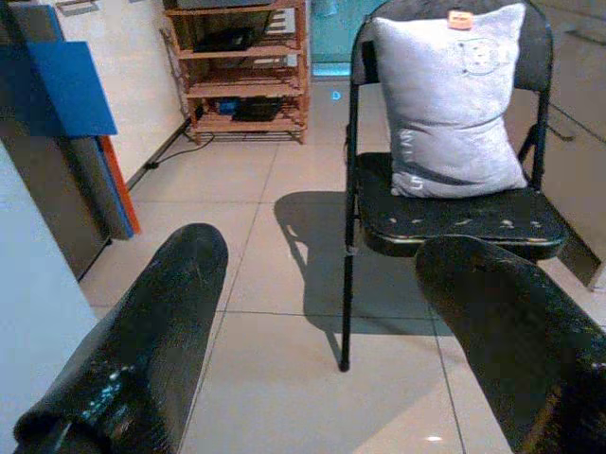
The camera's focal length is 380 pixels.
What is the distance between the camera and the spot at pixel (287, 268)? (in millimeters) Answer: 1117mm
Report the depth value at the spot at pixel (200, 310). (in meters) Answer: 0.078m
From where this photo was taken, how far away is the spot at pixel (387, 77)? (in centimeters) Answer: 74.2cm
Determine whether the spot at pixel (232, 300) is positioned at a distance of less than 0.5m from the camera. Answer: no
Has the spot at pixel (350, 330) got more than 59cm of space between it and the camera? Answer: yes
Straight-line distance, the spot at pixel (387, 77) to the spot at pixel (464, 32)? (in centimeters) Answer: 15.9cm
